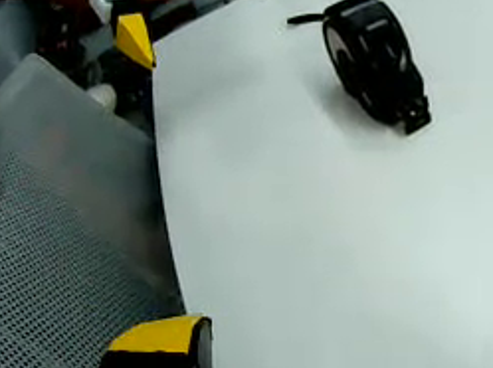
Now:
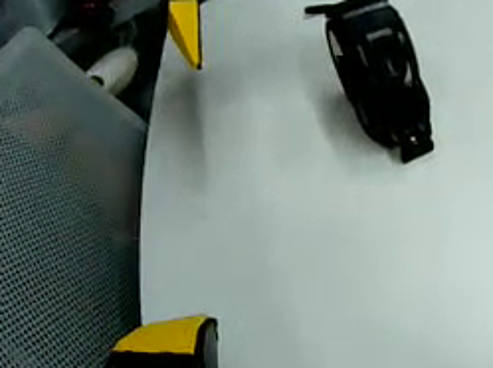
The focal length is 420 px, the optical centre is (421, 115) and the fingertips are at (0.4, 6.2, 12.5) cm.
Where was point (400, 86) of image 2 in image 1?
[396, 70]
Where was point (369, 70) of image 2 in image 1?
[370, 56]
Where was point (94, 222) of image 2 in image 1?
[115, 232]
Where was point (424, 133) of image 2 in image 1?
[422, 107]
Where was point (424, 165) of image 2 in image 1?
[425, 134]
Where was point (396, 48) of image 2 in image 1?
[393, 35]
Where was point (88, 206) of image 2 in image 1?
[108, 218]
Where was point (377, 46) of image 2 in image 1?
[376, 35]
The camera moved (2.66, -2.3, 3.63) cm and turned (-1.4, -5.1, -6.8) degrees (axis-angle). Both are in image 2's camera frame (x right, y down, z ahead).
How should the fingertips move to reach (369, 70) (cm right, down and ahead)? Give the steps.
Same point in image 1: (370, 56)
Lens distortion: small
With the camera's turn undone = (370, 56) rotated by (1.4, 5.1, 6.8) degrees = (415, 42)
Shift in x = 415 - 369 = 46 px
Pixels from centre = 415 - 421 = -6 px
Depth = (focal length * move right - pixels from centre * move ahead) / shift = (420 * 2.66 - (-6) * 3.63) / 46 = (1117.2 - (-21.78)) / 46 = 1138.98 / 46 = 24.8 cm
Right of the camera = (x - centre x) * depth / focal length = (369 - 421) * 24.8 / 420 = -3.1 cm
Down from the camera = (y - centre y) * depth / focal length = (70 - 115) * 24.8 / 420 = -2.7 cm
Offset = (right, down, depth) - fingertips = (-3.1, -2.7, 24.8) - (0.4, 6.2, 12.5) = (-3.5, -8.9, 12.3) cm
Would the fingertips close on that exact spot? no
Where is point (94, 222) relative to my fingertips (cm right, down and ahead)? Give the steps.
Same point in image 1: (115, 232)
Lens distortion: too large to triangulate
Depth ~ 22.6 cm
Right of the camera ~ -23.5 cm
Down from the camera ~ 7.7 cm
Offset = (right, down, depth) - fingertips = (-23.5, 7.7, 22.6) - (0.4, 6.2, 12.5) = (-23.9, 1.5, 10.1) cm
Would the fingertips close on that exact spot? no
